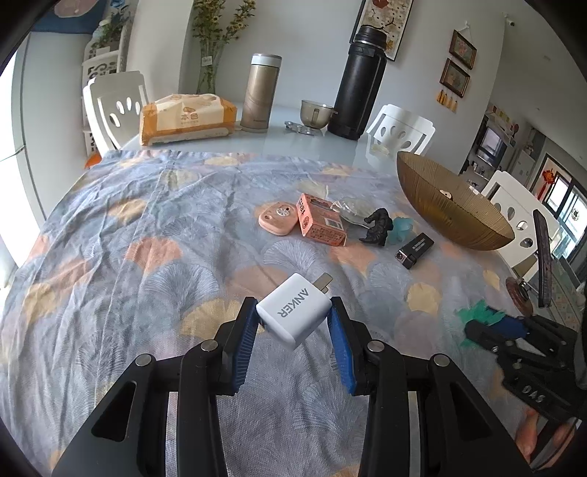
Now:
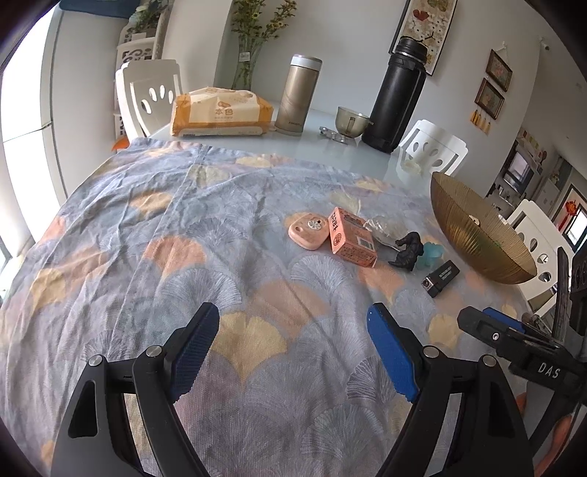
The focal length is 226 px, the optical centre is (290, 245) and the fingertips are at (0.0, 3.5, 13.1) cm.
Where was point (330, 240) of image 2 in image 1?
[299, 224]
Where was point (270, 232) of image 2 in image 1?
[241, 223]
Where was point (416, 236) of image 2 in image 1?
[384, 212]
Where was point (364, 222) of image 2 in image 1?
[331, 204]
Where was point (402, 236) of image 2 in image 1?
[370, 213]
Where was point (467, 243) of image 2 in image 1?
[437, 214]
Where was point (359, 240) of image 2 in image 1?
[327, 220]
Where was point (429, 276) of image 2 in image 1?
[402, 249]
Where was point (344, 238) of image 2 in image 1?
[311, 220]
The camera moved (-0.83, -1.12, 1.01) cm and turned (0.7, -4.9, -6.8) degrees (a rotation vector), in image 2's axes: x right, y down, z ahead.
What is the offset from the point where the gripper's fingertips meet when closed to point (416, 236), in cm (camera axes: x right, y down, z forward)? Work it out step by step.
Match in image 1: (384, 212)
Lens distortion: too large to triangulate
Depth by eye: about 21.5 cm
Right of the camera: about 13.5 cm
Down from the camera: about -0.9 cm
From the fingertips = (right, down, depth) - fingertips = (13.5, -0.9, 21.5) - (0.0, 3.5, 13.1) = (13.5, -4.4, 8.4) cm
Would closing now pinch that exact spot? no
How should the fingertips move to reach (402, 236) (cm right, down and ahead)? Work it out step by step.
Match in image 1: (370, 213)
Lens distortion: small
Corrected for the turn = (370, 213) rotated by (-0.7, 4.9, 6.8) degrees = (396, 226)
Parallax in y = 226 - 236 = -10 px
Pixels from centre = 226 - 245 = -19 px
Depth = (focal length * move down - pixels from centre * move ahead) / parallax = (226 * (-1.12) - (-19) * 1.01) / (-10) = (-253.12 - (-19.19)) / (-10) = -233.93 / (-10) = 23.4 cm
Right of the camera: about 12.7 cm
Down from the camera: about -1.0 cm
From the fingertips = (right, down, depth) - fingertips = (12.7, -1.0, 23.4) - (0.0, 3.5, 13.1) = (12.7, -4.5, 10.3) cm
Would closing now pinch that exact spot? no
